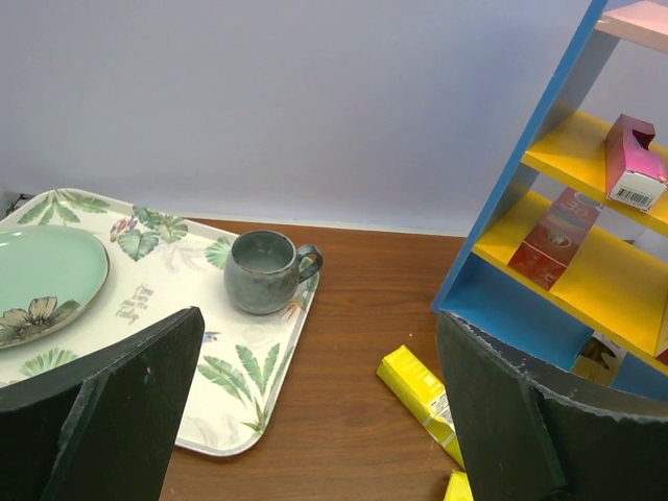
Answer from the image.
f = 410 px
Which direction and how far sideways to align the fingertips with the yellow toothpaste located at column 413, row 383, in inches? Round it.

4 in right

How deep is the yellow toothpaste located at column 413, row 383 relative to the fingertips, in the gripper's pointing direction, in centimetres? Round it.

12 cm

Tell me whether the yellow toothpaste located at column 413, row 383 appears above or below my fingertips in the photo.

Below

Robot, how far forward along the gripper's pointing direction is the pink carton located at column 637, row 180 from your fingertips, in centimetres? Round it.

20 cm

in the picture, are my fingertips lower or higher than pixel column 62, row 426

Higher

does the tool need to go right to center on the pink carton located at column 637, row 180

Yep

